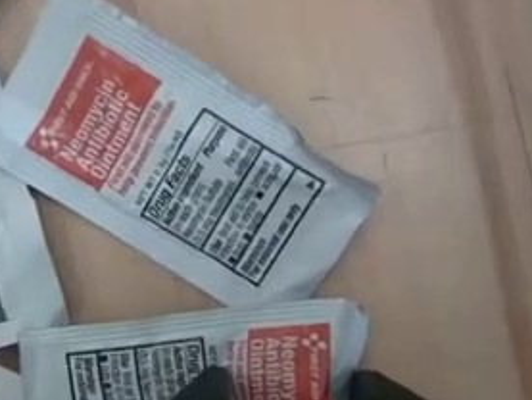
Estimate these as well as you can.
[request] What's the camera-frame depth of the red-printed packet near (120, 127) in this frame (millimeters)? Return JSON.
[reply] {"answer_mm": 105}
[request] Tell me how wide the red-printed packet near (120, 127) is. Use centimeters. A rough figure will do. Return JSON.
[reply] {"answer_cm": 3}
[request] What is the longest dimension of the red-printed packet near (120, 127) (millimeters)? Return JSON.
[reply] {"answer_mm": 63}
